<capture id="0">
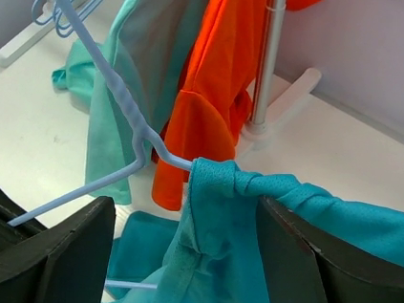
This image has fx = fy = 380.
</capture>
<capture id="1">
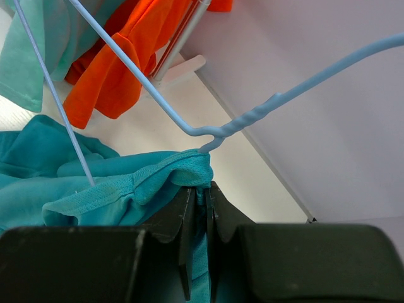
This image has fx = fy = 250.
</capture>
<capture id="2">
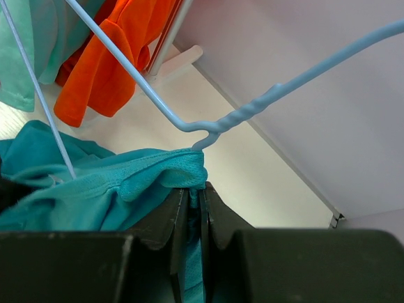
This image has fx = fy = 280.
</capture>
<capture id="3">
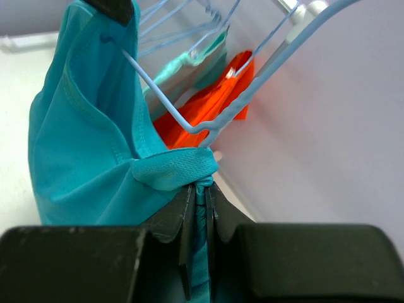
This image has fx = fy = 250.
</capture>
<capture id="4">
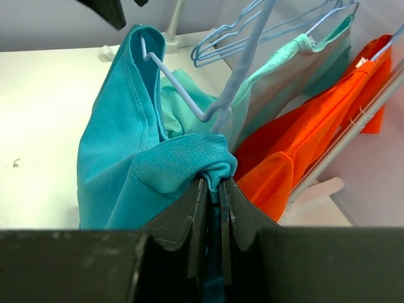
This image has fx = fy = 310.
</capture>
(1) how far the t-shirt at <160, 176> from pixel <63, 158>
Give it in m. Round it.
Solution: 0.46 metres
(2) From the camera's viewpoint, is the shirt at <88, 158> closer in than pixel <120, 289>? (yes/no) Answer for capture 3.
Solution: no
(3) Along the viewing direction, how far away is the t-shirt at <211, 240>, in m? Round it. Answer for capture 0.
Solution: Estimated at 0.17 metres.
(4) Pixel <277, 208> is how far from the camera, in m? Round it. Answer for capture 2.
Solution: 0.64 metres.
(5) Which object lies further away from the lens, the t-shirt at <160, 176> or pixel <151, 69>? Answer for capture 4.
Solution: Pixel <151, 69>.
